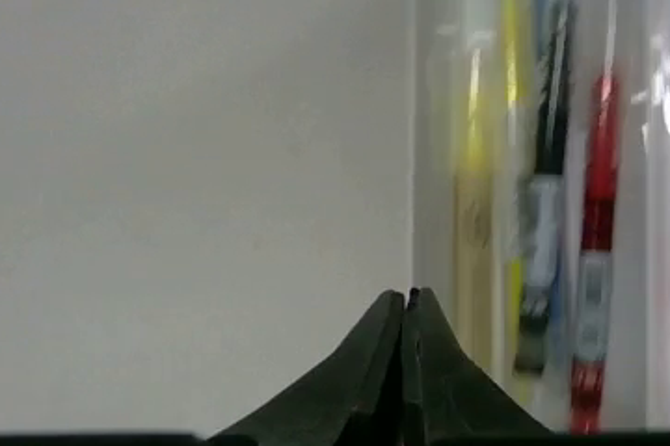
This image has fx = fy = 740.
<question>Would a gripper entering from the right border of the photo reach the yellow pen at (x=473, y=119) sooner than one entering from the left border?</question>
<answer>yes</answer>
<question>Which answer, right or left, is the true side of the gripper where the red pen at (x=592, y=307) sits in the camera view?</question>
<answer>right</answer>
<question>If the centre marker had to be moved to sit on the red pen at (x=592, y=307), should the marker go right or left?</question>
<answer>right</answer>
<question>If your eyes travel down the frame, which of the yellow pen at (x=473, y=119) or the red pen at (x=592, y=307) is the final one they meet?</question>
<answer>the red pen</answer>
